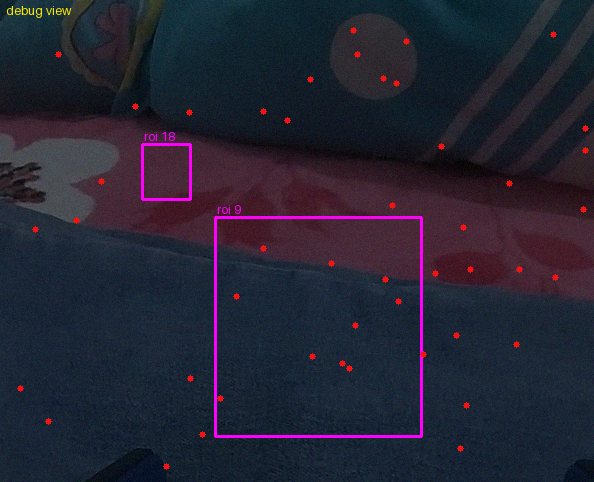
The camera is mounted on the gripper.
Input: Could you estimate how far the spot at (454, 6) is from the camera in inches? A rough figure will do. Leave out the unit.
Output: 14
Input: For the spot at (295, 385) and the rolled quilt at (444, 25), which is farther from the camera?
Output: rolled quilt at (444, 25)
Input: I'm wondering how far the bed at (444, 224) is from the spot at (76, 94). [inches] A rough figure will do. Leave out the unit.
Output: 14
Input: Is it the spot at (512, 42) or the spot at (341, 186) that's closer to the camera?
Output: spot at (512, 42)
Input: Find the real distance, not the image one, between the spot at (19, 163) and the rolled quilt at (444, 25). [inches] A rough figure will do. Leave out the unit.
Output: 12
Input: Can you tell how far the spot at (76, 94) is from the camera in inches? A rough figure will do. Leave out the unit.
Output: 21
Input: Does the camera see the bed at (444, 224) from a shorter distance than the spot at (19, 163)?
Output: Yes.
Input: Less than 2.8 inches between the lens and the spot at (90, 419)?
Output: No.
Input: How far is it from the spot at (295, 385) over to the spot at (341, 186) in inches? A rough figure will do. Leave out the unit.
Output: 10
